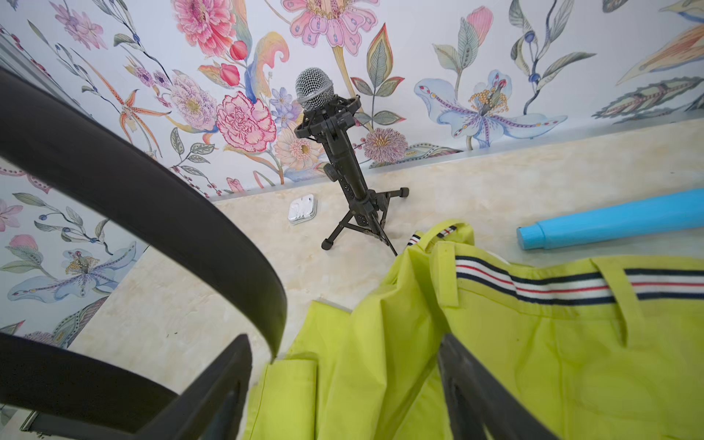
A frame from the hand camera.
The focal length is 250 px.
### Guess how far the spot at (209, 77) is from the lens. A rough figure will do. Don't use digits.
Forty-eight centimetres.

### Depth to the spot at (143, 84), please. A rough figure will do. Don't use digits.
Fifty-three centimetres.

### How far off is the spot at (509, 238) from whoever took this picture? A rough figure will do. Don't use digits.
Thirty-two centimetres.

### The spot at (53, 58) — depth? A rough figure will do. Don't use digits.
Fifty-four centimetres.

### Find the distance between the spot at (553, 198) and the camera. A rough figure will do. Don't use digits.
Thirty-three centimetres.

